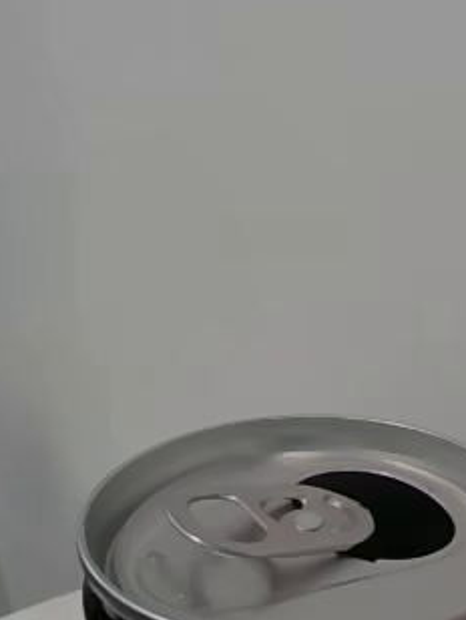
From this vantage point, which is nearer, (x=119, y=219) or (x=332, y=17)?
(x=332, y=17)

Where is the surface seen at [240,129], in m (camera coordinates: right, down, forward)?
(0.005, -0.106, 0.495)

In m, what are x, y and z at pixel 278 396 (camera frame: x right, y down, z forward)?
(0.029, 0.056, 0.507)

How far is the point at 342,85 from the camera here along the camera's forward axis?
0.408 meters

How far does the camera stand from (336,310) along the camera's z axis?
1.441 ft

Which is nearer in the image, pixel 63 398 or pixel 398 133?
pixel 398 133

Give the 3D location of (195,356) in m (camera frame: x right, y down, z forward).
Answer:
(-0.027, 0.036, 0.598)

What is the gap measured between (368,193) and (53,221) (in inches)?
18.58

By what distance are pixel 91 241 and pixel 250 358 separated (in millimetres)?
263

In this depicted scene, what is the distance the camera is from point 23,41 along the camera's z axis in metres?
0.784

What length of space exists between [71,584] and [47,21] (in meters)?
0.679

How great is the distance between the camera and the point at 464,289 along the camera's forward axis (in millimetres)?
354

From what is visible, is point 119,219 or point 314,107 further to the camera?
point 119,219

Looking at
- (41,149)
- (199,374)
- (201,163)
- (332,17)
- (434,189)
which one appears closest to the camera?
(434,189)

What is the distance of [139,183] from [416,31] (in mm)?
308

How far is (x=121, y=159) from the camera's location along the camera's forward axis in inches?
25.46

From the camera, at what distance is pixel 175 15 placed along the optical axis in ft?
1.768

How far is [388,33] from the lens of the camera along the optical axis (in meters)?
0.375

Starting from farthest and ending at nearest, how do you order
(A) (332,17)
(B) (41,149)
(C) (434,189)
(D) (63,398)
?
(D) (63,398), (B) (41,149), (A) (332,17), (C) (434,189)

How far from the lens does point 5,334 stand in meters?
1.047

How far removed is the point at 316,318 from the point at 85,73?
13.12 inches

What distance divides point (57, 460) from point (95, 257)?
0.335 meters

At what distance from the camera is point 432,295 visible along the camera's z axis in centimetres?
37.2
